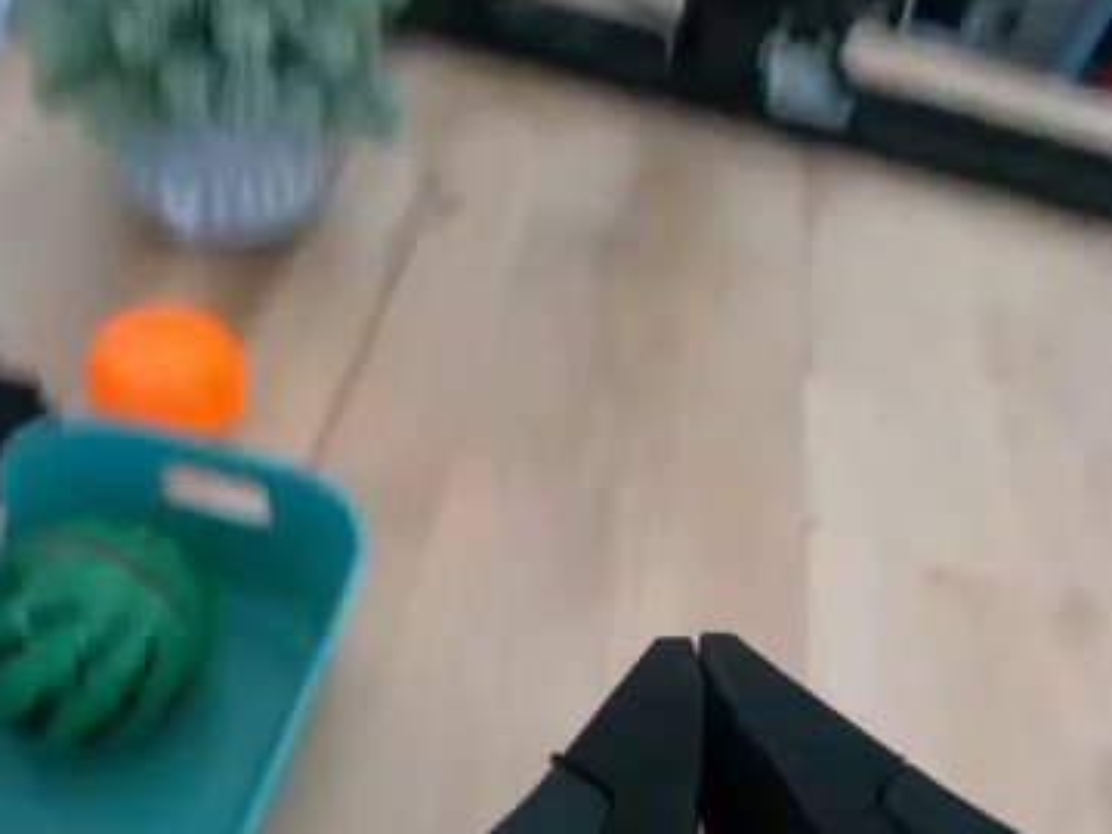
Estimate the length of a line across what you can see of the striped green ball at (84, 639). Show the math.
Physical span ≈ 5.6 cm
Opposite edges: (84, 523), (84, 745)
Apparent span = 745 − 523 = 222 px
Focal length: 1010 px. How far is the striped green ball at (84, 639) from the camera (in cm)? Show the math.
Distance = focal length × physical span / apparent span = 1010 × 5.6 / 222 = 25.5 cm
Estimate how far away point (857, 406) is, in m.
0.44
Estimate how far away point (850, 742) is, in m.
0.08
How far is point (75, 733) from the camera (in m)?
0.25
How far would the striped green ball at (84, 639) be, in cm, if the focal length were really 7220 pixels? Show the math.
Distance = focal length × physical span / apparent span = 7220 × 5.6 / 222 = 182.1 cm
